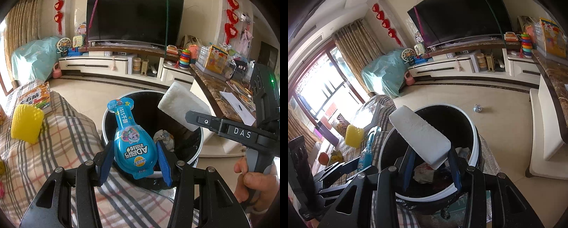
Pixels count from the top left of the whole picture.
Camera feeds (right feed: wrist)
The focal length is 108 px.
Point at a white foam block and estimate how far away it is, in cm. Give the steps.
Location: (419, 135)
Opposite edges: (410, 145), (430, 124)
Apparent size = √((430 - 410)² + (145 - 124)²) = 29 px
Physical size ≈ 2.9 cm
Depth = focal length × physical size / apparent size = 108 × 2.9 / 29 = 10.8 cm
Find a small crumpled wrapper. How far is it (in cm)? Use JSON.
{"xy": [477, 108], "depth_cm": 80.9}
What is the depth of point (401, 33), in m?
1.462
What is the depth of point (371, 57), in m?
2.009
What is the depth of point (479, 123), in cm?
75.2
